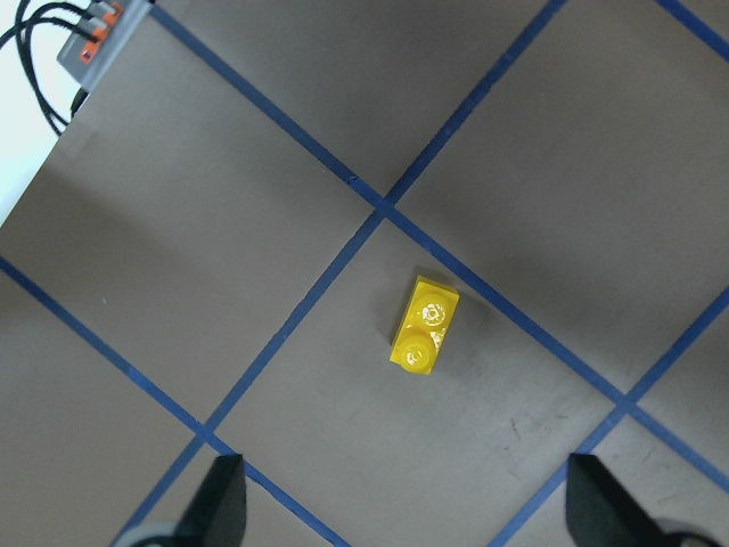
<question>You're looking through the wrist camera. How would you move to aim straight at the yellow block at <434, 301> (m)?</question>
<answer>0.032 metres to the right and 0.017 metres up</answer>
<question>how far ahead of the gripper tips is the yellow block at <434, 301> along its axis
(Unit: m)</question>
<answer>about 0.205 metres</answer>
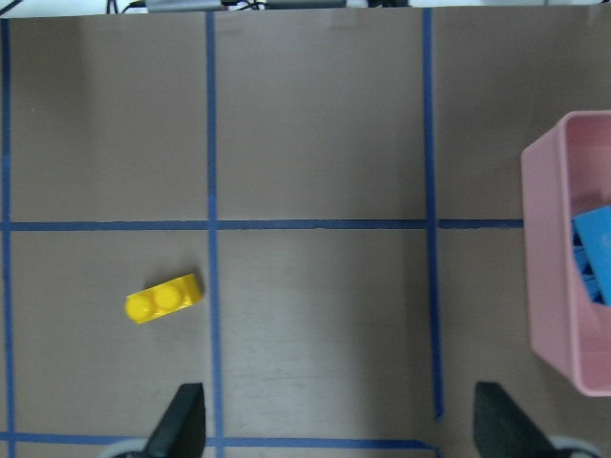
<question>You're looking through the wrist camera. How would you move to aim straight at the blue block at <593, 224> (m)?</question>
<answer>0.268 metres to the right and 0.032 metres up</answer>
<question>how far ahead of the gripper tips is the blue block at <593, 224> along its axis
(Unit: m)</question>
<answer>about 0.284 metres</answer>
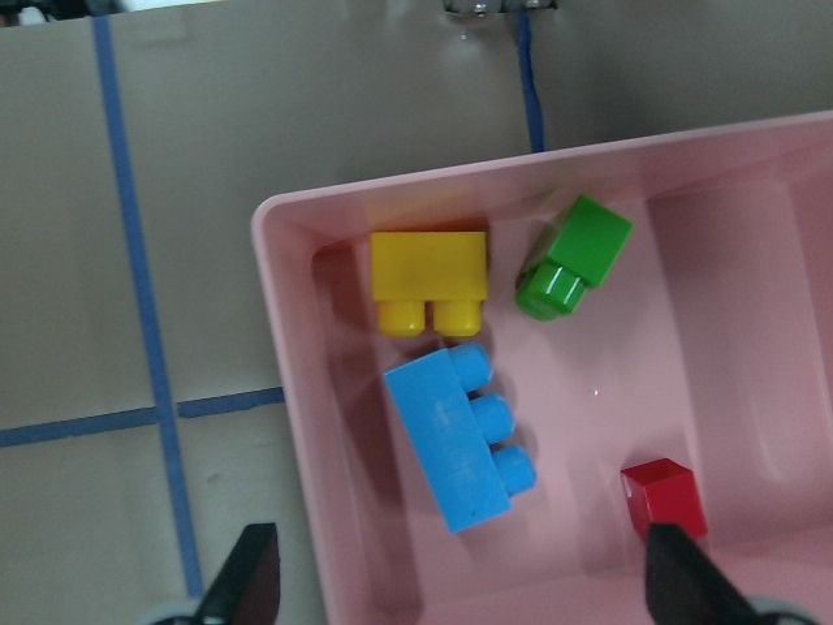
<question>You're looking through the wrist camera. How would you move to aim straight at the yellow block at <437, 267> (m)?</question>
<answer>0.004 metres to the left and 0.064 metres up</answer>
<question>how far ahead of the gripper tips is the yellow block at <437, 267> along its axis
(Unit: m)</question>
<answer>about 0.181 metres</answer>
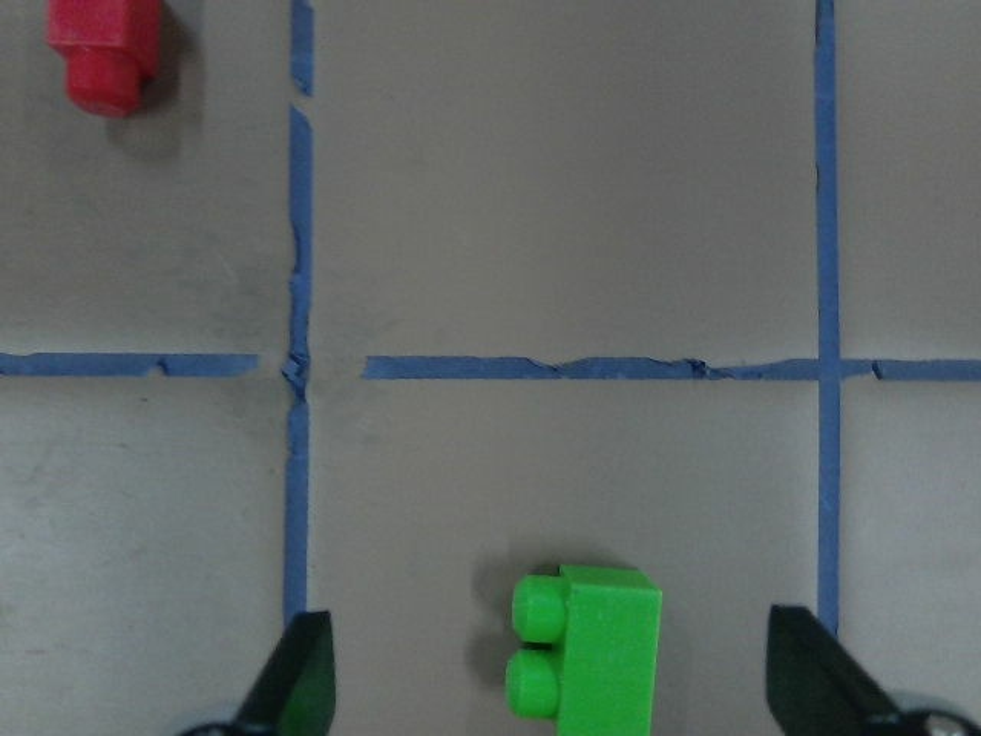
<question>You're looking through the wrist camera. How would you move to aim straight at the red block at <108, 39> (m)?</question>
<answer>0.165 metres to the left and 0.173 metres up</answer>
<question>how far ahead of the gripper tips is the red block at <108, 39> along its axis
(Unit: m)</question>
<answer>about 0.140 metres</answer>
